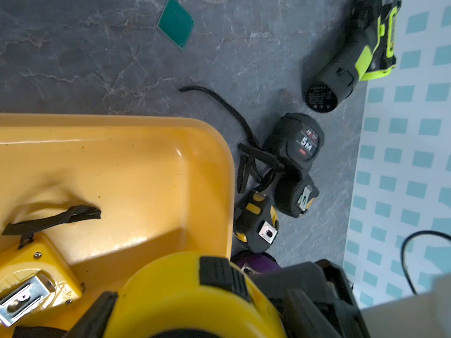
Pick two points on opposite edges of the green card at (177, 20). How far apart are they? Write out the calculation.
Actual size ≈ 3.1 cm
Edge pixels: (165, 34), (187, 11)
Size in the image = √((187 − 165)² + (34 − 11)²) = 32 px
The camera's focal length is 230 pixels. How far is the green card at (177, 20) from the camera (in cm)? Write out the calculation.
Depth = focal length × actual size ÷ size in the image = 230 × 3.1 ÷ 32 = 22.3 cm
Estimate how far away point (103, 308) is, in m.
0.082
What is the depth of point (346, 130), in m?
0.443
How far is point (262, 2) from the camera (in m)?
0.264
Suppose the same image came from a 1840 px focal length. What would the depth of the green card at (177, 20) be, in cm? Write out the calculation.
Depth = focal length × actual size ÷ size in the image = 1840 × 3.1 ÷ 32 = 178.2 cm
